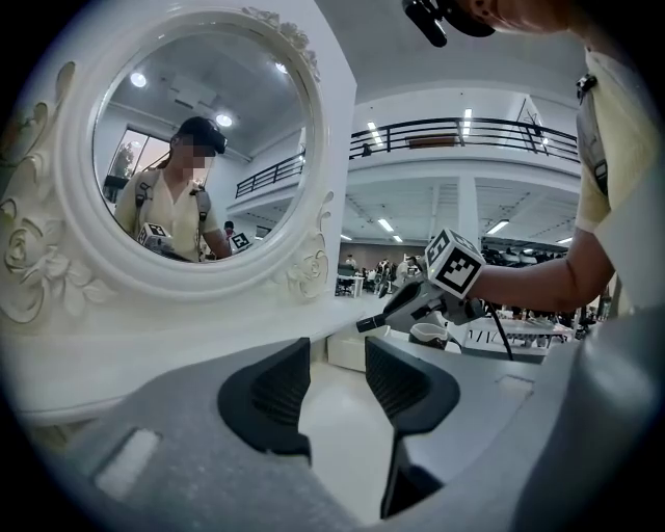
I want to know how far the surface at (x=278, y=161) is from the camera. [cm] A rough figure will do. Digits only.
Answer: 368
Is the surface at (x=290, y=121) in front of the surface at (x=250, y=282), as seen from the camera? Write 1 for yes and 0 for no.
Answer: 0
Of the surface at (x=310, y=302) and the surface at (x=293, y=253), which sits deeper in the scene?
Answer: surface at (x=310, y=302)
